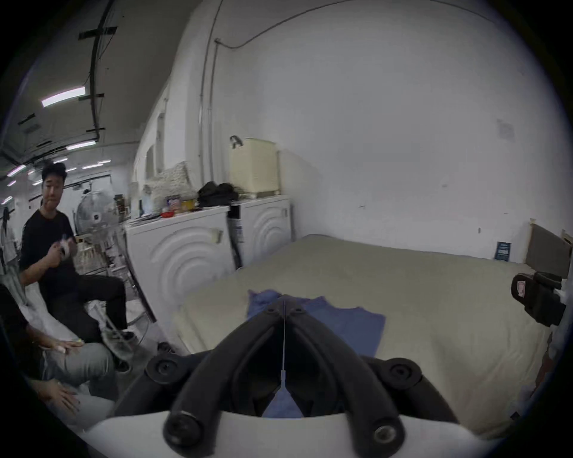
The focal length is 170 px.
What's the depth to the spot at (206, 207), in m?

about 0.910 m

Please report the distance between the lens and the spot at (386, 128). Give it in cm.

about 94.0 cm

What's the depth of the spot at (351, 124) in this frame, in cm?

about 108.1 cm

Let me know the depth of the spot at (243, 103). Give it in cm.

about 163.3 cm

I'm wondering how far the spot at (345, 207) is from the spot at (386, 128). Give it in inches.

about 27.6 in

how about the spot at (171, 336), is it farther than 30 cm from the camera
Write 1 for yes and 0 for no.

1

